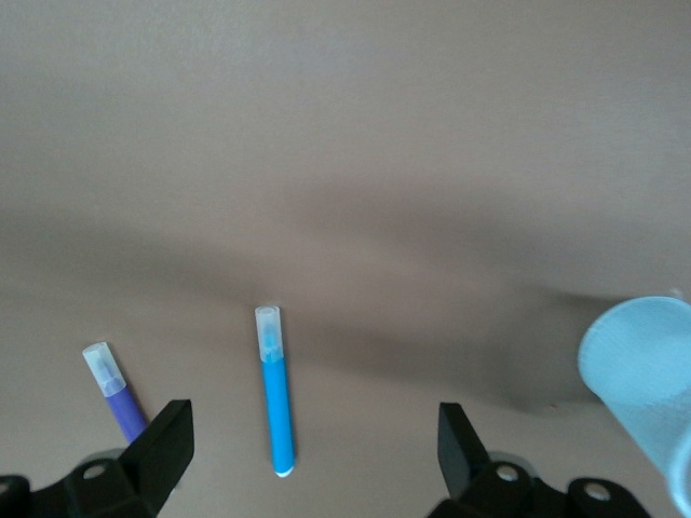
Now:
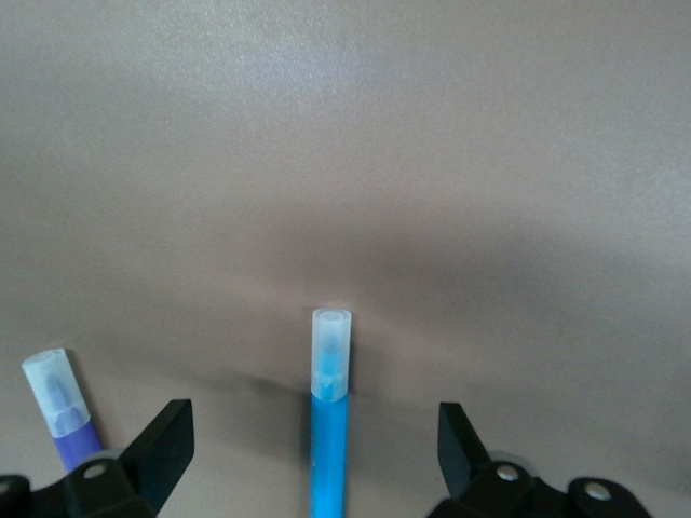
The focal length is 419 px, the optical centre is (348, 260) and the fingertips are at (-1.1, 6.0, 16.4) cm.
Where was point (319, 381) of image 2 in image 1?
[263, 350]
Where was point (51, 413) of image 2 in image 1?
[102, 382]
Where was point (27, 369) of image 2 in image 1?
[85, 355]
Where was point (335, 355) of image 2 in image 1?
[271, 334]
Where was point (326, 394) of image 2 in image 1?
[268, 358]
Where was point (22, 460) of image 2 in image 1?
[86, 414]
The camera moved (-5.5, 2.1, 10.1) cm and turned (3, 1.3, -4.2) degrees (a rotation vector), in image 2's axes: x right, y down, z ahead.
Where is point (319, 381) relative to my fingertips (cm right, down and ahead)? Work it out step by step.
Same point in image 1: (263, 350)
Lens distortion: small
With the camera's turn undone = (263, 350) rotated by (-3, -1.3, 4.2) degrees = (245, 367)
Disparity in x = 245 − 319 = -74 px
Pixels from centre = 245 − 348 = -103 px
Depth = (focal length × move right − pixels from centre × move ahead) ÷ disparity = (419 × (-5.5) − (-103) × 10.1) ÷ (-74) = (-2304.5 − (-1040.3)) ÷ (-74) = -1264.2 ÷ (-74) = 17.1 cm
Right of the camera = (x − centre x) × depth ÷ focal length = (319 − 348) × 17.1 ÷ 419 = -1.2 cm
Down from the camera = (y − centre y) × depth ÷ focal length = (381 − 260) × 17.1 ÷ 419 = 4.9 cm
Offset = (right, down, depth) − fingertips = (-1.2, 4.9, 17.1) − (-1.1, 6.0, 16.4) = (-0.1, -1.1, 0.7) cm
If I closed now, would that point be between the fingertips? maybe
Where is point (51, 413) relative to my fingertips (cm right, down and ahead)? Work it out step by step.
Same point in image 1: (102, 382)
Lens distortion: small
With the camera's turn undone = (102, 382) rotated by (-3, -1.3, 4.2) degrees = (76, 389)
Disparity in x = 76 − 51 = 25 px
Pixels from centre = 76 − 348 = -272 px
Depth = (focal length × move right − pixels from centre × move ahead) ÷ disparity = (419 × (-5.5) − (-272) × 10.1) ÷ 25 = (-2304.5 − (-2747.2)) ÷ 25 = 442.7 ÷ 25 = 17.7 cm
Right of the camera ≈ -12.7 cm
Down from the camera ≈ 6.6 cm
Offset = (right, down, depth) − fingertips = (-12.7, 6.6, 17.7) − (-1.1, 6.0, 16.4) = (-11.6, 0.6, 1.3) cm
If I closed now, would that point be between the fingertips? no
